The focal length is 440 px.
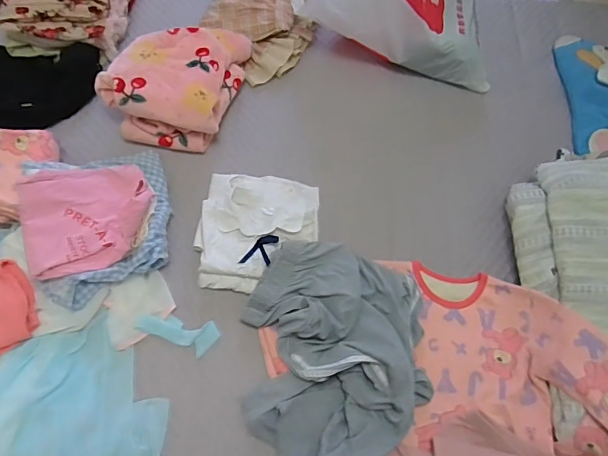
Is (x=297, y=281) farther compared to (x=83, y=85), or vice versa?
(x=83, y=85)

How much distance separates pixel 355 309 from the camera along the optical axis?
0.825 m

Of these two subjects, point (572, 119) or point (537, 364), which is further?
point (572, 119)

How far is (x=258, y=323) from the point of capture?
0.848 metres

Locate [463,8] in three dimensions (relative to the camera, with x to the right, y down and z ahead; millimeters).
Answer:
(389, -543, 1087)

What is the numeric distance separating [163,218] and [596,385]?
0.841 meters

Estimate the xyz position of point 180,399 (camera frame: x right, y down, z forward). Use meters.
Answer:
(-0.224, 0.307, 0.802)

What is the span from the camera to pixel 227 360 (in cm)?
84.6

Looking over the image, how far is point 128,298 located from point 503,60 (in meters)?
1.122

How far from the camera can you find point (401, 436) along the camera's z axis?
79.8 centimetres

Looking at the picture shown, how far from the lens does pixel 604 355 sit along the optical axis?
82.0cm

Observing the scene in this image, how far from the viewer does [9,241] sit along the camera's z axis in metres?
0.841

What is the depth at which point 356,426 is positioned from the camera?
79.4 centimetres

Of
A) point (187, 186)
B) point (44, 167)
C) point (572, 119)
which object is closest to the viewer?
point (44, 167)

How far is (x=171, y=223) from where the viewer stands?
92.4cm

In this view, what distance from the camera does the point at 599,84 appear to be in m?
1.158

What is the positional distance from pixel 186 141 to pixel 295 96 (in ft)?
1.095

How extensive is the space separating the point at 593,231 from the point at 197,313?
78.1 cm

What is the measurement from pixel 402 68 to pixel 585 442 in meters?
0.886

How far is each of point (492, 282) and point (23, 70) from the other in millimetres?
1162

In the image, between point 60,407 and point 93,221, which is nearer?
point 60,407

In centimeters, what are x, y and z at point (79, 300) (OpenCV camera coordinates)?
(-42.4, 13.6, 82.1)

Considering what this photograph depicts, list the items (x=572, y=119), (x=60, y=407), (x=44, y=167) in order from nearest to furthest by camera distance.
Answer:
(x=60, y=407) < (x=44, y=167) < (x=572, y=119)
